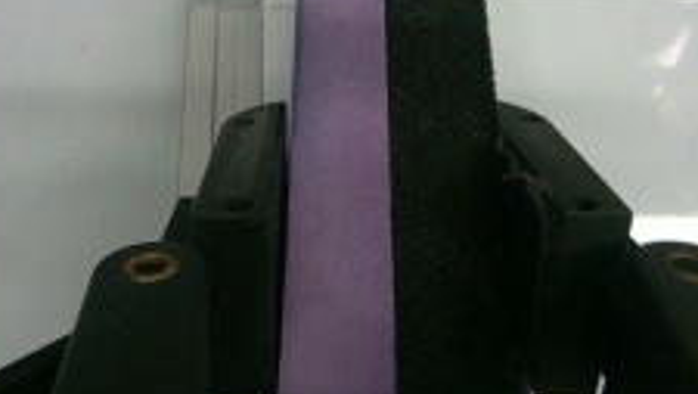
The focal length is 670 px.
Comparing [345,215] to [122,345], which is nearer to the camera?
[122,345]

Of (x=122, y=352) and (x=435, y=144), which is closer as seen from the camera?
(x=122, y=352)

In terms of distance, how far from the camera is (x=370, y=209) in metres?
0.08

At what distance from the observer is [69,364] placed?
0.06 meters

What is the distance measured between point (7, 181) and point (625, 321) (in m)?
0.13

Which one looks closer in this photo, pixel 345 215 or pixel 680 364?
pixel 680 364

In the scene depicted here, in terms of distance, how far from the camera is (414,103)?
3.38 inches

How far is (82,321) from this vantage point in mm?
63

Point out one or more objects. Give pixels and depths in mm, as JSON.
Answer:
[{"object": "board eraser", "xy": [392, 184], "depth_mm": 84}]

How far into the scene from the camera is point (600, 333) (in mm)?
78

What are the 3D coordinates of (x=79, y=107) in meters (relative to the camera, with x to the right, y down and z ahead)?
(-0.063, -0.021, 0.153)

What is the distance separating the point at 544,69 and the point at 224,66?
0.244 ft

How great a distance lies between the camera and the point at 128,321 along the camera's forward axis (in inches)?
2.48

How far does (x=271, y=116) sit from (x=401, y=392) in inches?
1.74

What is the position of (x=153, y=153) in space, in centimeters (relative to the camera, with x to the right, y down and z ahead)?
(-4.5, -1.0, 15.1)

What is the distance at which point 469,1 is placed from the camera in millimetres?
92

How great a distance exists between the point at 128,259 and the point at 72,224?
0.259ft

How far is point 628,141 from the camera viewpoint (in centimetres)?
15.3
